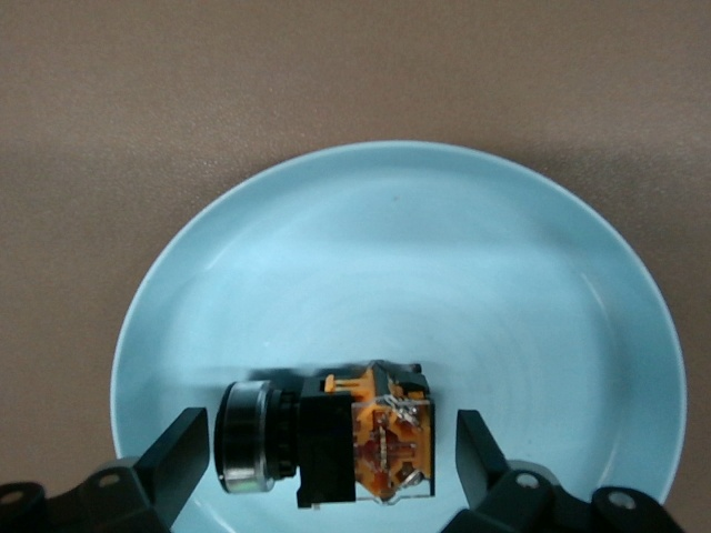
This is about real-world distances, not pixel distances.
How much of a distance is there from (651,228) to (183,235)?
152 mm

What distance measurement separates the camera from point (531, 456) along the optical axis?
0.16m

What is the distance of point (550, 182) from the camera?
0.402 feet

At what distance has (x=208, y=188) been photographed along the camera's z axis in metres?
0.14

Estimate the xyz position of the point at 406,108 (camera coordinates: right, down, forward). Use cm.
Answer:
(1.5, -5.2, 13.8)

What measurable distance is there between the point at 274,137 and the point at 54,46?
7.4 centimetres

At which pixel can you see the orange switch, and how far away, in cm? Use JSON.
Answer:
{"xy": [361, 434], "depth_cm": 13.0}

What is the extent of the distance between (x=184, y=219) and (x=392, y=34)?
9.0 centimetres

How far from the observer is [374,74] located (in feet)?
0.45

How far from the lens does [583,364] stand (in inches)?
5.80

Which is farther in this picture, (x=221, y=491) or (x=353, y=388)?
(x=221, y=491)

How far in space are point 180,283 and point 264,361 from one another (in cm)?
3.9

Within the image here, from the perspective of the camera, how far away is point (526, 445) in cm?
15.5

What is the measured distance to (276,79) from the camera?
13.6 centimetres

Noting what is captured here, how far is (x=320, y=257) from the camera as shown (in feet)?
0.47

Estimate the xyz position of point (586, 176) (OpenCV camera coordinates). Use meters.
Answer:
(0.075, -0.031, 0.141)
